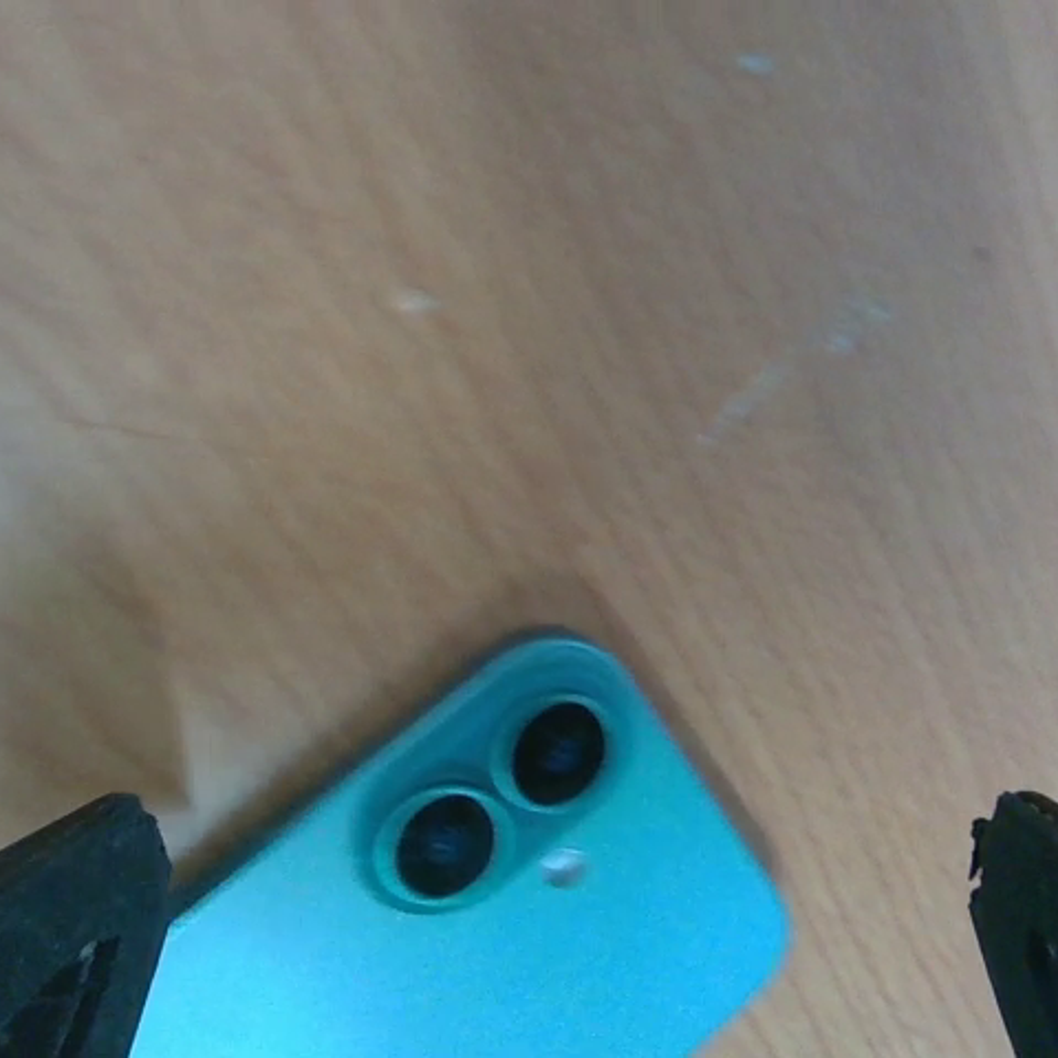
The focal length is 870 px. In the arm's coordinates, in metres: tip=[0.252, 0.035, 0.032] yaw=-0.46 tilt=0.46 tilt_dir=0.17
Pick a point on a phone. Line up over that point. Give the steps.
Phone: pixel (523, 882)
Going straight down, the gripper lands at: (519, 781)
Offset right in the image ~ 0.000 m
Offset up in the image ~ -0.014 m
Image right, in the arm's axes = (cos(yaw), sin(yaw)) = (cos(-0.46), sin(-0.46)) = (0.896, -0.444)
Image up, in the arm's axes = (-sin(yaw), cos(yaw)) = (0.444, 0.896)
Move = offset right * image right + offset up * image up = 0.000 * (0.896, -0.444) + (-0.014) * (0.444, 0.896) = (-0.006, -0.013) m
New position = tip + move = (0.252, 0.035) + (-0.006, -0.013) = (0.246, 0.022) m
Distance to move = sqrt((-0.006)**2 + (-0.013)**2) = 0.014 m
Lined up already (within 0.02 m)? 0.014 < 0.02, so yes
